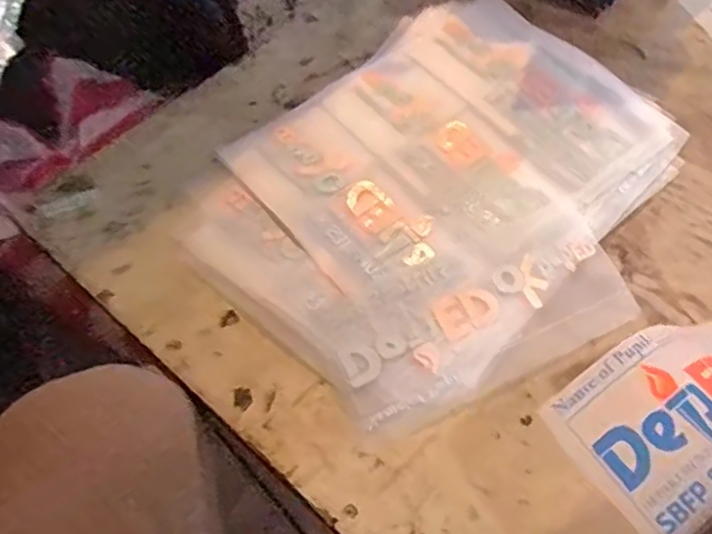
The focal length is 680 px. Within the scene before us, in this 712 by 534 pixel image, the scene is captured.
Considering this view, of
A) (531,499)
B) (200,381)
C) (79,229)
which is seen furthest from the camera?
(79,229)

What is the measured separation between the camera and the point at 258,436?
470mm

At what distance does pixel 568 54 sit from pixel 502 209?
0.615 ft

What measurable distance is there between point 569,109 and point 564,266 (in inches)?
6.20

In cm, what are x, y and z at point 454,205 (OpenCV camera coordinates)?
(8.3, -5.0, 54.9)

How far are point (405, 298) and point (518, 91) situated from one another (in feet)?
0.763

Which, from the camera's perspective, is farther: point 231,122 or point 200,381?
point 231,122

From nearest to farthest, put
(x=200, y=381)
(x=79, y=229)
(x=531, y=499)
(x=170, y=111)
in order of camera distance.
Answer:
(x=531, y=499)
(x=200, y=381)
(x=79, y=229)
(x=170, y=111)

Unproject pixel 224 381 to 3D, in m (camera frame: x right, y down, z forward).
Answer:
(-0.087, 0.080, 0.493)

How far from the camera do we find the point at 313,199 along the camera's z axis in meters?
0.555

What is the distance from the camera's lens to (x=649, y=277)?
518 mm

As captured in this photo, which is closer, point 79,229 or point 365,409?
point 365,409

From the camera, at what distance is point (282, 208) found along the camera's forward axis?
0.549 meters

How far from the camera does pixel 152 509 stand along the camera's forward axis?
477 millimetres

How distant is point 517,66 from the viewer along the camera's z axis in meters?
0.616

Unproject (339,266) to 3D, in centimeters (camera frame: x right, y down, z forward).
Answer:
(-0.9, 0.0, 52.3)

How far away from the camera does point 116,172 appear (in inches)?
23.12

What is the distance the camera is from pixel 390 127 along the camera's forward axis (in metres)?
0.592

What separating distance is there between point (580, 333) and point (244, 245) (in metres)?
0.264

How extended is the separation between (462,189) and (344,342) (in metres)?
0.165

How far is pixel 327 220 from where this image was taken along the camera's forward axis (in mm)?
547

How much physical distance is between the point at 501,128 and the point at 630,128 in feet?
0.378

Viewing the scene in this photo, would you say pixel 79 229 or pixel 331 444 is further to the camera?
pixel 79 229
